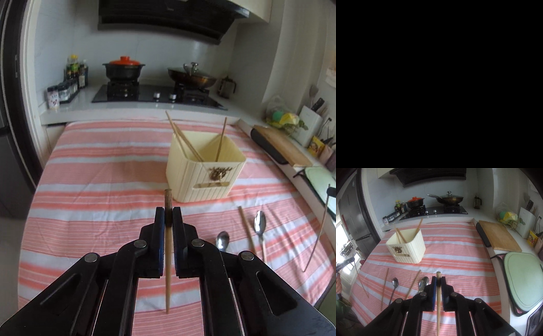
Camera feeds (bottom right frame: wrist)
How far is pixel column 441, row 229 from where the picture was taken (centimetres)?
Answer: 57.5 cm
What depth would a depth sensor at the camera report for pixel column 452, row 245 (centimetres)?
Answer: 43.2 cm
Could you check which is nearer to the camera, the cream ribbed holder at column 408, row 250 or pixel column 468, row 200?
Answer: the cream ribbed holder at column 408, row 250
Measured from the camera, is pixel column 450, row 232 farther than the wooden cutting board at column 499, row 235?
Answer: yes
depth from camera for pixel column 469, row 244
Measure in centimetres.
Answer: 42.6 cm
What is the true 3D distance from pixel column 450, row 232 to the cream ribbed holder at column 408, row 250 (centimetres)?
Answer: 33.5 cm
